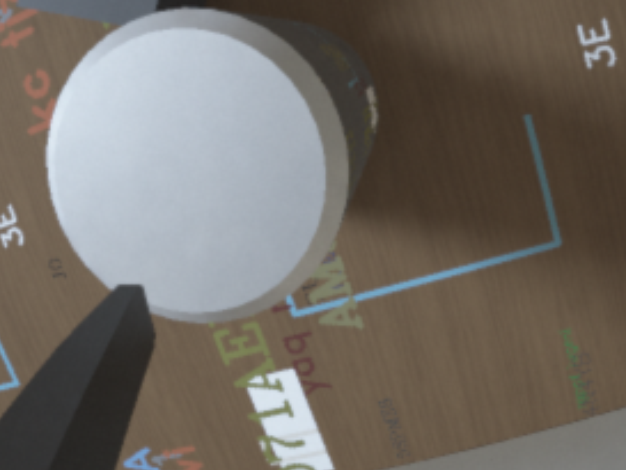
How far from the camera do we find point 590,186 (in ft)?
0.799

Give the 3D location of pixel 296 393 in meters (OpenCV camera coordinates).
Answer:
(-0.007, 0.066, 0.284)

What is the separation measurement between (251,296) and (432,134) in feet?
0.424

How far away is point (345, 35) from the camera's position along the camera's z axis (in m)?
0.242

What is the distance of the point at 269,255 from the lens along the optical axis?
0.454 feet

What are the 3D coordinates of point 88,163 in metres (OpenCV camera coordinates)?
(-0.047, -0.015, 0.139)

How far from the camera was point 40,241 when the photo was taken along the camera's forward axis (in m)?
0.282

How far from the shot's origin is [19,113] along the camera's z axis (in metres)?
0.268

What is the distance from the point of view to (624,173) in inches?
9.46

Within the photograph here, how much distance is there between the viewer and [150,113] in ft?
0.439

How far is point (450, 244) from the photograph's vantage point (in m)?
0.257

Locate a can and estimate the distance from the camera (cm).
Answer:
(209, 157), 13.4 cm
